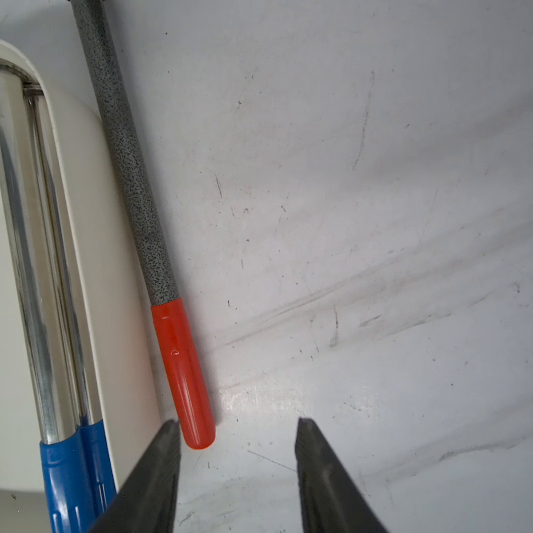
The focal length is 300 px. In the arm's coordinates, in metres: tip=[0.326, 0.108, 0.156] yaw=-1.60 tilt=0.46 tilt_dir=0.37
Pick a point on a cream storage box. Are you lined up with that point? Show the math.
Cream storage box: at (100, 259)
Spot straight below the gripper: (275, 327)
Error right in the picture ≈ -0.110 m
Error up in the picture ≈ 0.050 m
Picture right, in the arm's axes = (cos(yaw), sin(yaw)) = (cos(-1.60), sin(-1.60)) = (-0.029, -1.000)
Picture up, in the arm's axes = (-sin(yaw), cos(yaw)) = (1.000, -0.029)
Move = error right · picture right + error up · picture up = -0.110 · (-0.029, -1.000) + 0.050 · (1.000, -0.029) = (0.053, 0.109) m
Goal = tip + move = (0.326, 0.108) + (0.053, 0.109) = (0.379, 0.217) m
Length of the move = √(0.053² + 0.109²) = 0.121 m
Lined up (within 0.02 m)? 0.121 ≥ 0.02, so no
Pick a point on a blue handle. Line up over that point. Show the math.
Blue handle: at (66, 480)
Spot straight below the gripper: (275, 327)
Error right in the picture ≈ -0.136 m
Error up in the picture ≈ -0.092 m
Picture right, in the arm's axes = (cos(yaw), sin(yaw)) = (cos(-1.60), sin(-1.60)) = (-0.029, -1.000)
Picture up, in the arm's axes = (-sin(yaw), cos(yaw)) = (1.000, -0.029)
Move = error right · picture right + error up · picture up = -0.136 · (-0.029, -1.000) + (-0.092) · (1.000, -0.029) = (-0.088, 0.139) m
Goal = tip + move = (0.326, 0.108) + (-0.088, 0.139) = (0.238, 0.247) m
Length of the move = √((-0.088)² + 0.139²) = 0.165 m
Lined up before moving (within 0.02 m)? 0.165 ≥ 0.02, so no
